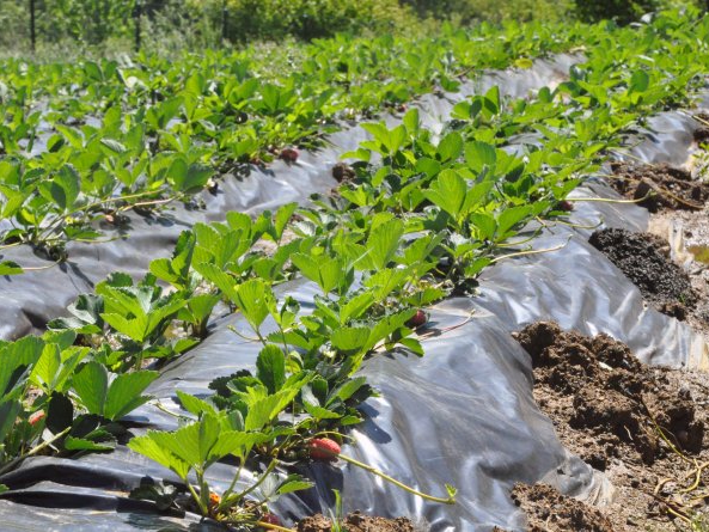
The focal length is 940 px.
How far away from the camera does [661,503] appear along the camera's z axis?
288 cm

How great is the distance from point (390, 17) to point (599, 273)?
19064 millimetres

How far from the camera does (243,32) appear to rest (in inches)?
799

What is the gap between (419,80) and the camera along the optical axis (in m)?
8.42

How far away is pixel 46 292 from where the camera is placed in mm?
4333

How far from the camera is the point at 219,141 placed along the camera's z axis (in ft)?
19.9

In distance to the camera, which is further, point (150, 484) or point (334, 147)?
point (334, 147)

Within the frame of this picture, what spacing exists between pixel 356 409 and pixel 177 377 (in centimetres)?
54

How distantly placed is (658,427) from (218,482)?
182 cm

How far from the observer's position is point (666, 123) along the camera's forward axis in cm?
722

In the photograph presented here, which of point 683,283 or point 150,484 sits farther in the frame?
point 683,283

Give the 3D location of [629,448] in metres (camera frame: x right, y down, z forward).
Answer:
(0.93, 0.62, 3.19)

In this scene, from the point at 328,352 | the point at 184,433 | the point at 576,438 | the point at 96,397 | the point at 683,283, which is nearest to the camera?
the point at 184,433

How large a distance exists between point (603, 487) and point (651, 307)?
1.61 meters

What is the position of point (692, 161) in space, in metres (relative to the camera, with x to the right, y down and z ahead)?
(2.52, -0.77, 7.07)

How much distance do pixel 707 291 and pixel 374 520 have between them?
317cm

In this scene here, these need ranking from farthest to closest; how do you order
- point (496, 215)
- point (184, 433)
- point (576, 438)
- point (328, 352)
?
point (496, 215) → point (576, 438) → point (328, 352) → point (184, 433)

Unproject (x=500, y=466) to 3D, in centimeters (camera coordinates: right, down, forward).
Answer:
(41, 56, 266)

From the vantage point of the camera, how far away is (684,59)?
8360 millimetres

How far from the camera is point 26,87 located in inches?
295

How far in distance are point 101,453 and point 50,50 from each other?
13.2 m

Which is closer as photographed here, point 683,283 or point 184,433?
point 184,433

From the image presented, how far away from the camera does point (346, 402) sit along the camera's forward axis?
2.49 metres
